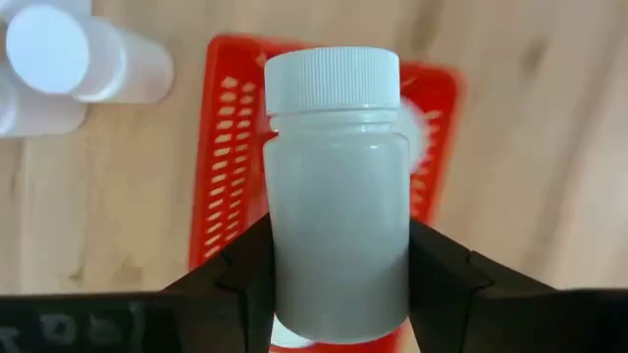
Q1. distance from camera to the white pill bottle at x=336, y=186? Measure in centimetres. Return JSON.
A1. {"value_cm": 7.9}

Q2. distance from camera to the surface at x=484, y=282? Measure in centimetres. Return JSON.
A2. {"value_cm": 6.2}

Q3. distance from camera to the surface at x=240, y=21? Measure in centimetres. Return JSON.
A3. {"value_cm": 19.1}

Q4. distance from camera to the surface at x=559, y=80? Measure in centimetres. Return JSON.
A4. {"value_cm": 18.9}

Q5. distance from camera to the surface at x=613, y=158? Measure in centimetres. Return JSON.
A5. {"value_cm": 19.6}

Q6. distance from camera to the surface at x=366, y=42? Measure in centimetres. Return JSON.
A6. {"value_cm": 19.1}

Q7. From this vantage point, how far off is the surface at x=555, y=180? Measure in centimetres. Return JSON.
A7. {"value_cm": 20.0}

